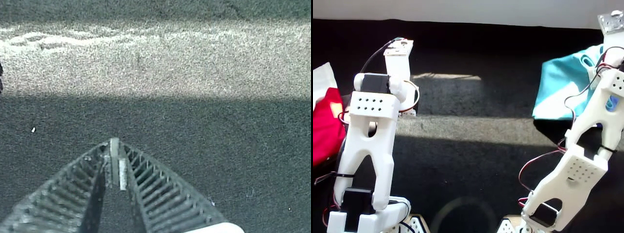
Q: Am I right that the counter at (204, 53) is closer to the camera than the spot at pixel (306, 170), or not? Return a boolean.
A: true
Q: Which of these is closer to the viewer: the spot at pixel (110, 85) or the spot at pixel (110, 159)?
A: The spot at pixel (110, 159), it seems.
Q: Tell me whether the spot at pixel (74, 1) is closer to the camera than the spot at pixel (140, 142). Return a boolean.
A: true
Q: What's the z-distance of the spot at pixel (118, 222) from the camera? Round it.
A: 25 cm or so.
